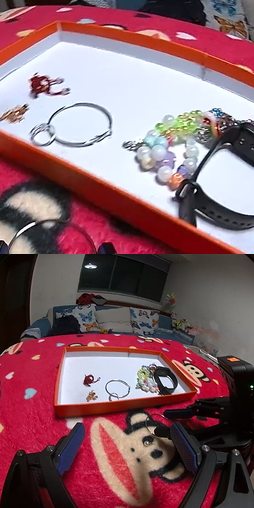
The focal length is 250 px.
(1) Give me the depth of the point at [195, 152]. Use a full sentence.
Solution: Looking through the camera, the point at [195, 152] is about 173mm away.
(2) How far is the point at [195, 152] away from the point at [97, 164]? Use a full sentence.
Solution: The point at [195, 152] and the point at [97, 164] sit about 69mm from each other.
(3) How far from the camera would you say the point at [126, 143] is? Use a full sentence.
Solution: The distance from the camera to the point at [126, 143] comes out to 178mm.
